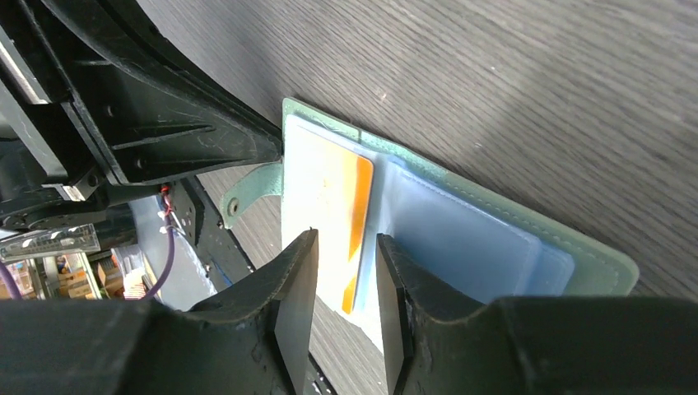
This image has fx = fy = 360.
Query: Determine whether the surface at (152,110) is positioned at a distance of less than 20 inches from the camera. Reply YES or NO.
Result: YES
Query: Which object has the greater depth, the surface at (656,104) or the surface at (543,154)?
Result: the surface at (543,154)
Query: Tell me if the surface at (418,71) is nearer to the camera than 11 inches. Reply YES or NO.
Result: YES
